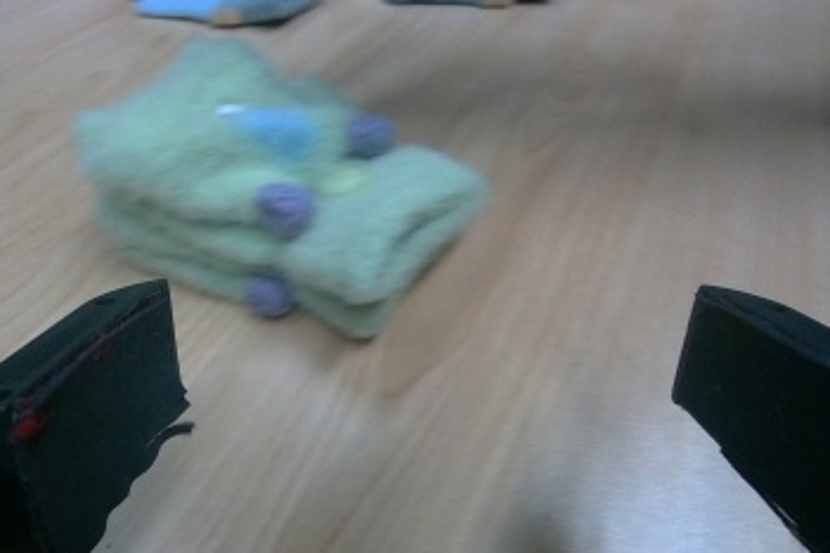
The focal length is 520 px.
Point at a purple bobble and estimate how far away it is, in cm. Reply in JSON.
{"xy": [284, 202], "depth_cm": 13.9}
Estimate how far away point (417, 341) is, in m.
0.15
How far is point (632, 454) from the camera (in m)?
0.13
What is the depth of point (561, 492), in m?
0.12
